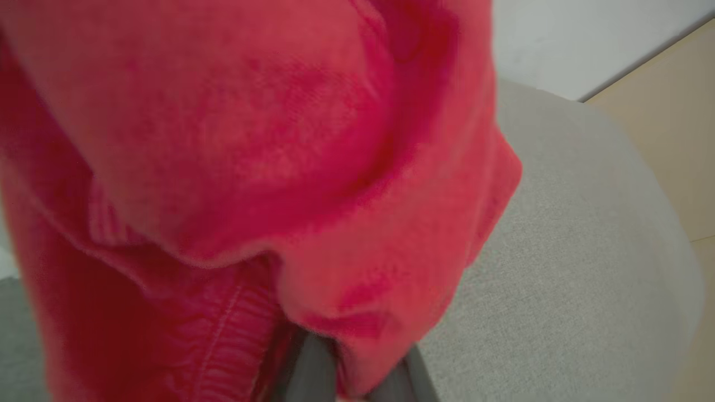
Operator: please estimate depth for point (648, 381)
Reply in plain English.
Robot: 21.7 cm.
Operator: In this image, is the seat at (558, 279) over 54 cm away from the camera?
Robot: No
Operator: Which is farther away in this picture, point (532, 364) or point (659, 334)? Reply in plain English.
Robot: Point (659, 334).
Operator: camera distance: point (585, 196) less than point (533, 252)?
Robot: No
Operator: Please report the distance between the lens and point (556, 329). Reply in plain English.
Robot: Its depth is about 19.5 cm.
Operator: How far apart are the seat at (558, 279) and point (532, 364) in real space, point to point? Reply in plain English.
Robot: It's about 7.9 cm.
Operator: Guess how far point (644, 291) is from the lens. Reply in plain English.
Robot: 26.3 cm or so.
